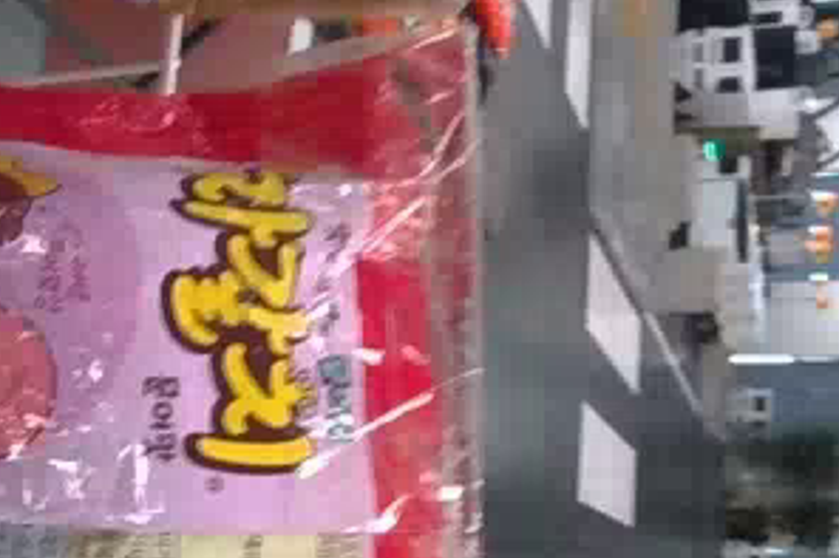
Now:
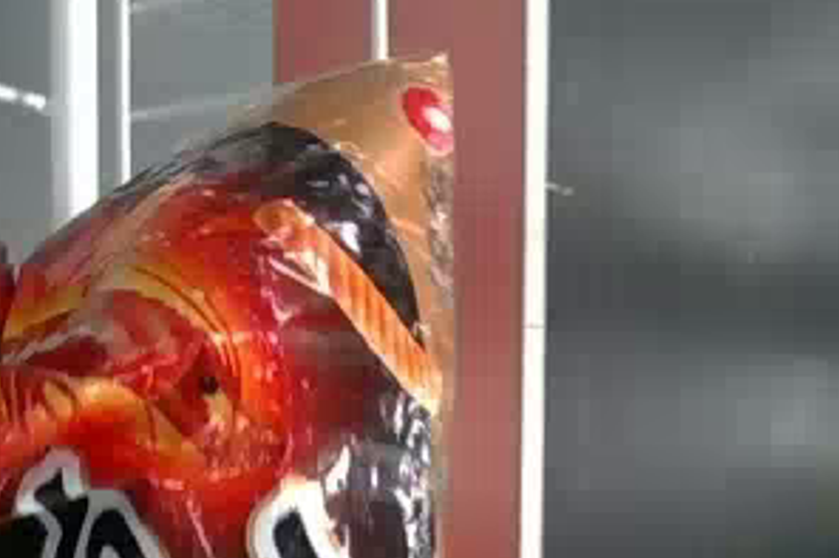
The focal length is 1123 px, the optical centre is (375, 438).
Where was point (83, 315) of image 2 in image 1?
moved
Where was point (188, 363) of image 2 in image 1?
moved
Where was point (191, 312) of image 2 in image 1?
moved
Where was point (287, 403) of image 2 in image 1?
moved
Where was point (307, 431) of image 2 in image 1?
moved
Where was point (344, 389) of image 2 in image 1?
moved
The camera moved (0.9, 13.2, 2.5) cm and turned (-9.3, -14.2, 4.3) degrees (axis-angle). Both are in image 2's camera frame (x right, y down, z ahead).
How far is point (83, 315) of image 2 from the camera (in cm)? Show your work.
In image 1: it moved, so can't triangulate
Depth by eye ≈ 16.3 cm
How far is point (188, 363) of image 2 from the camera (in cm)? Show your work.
In image 1: it moved, so can't triangulate
Depth by eye ≈ 15.7 cm
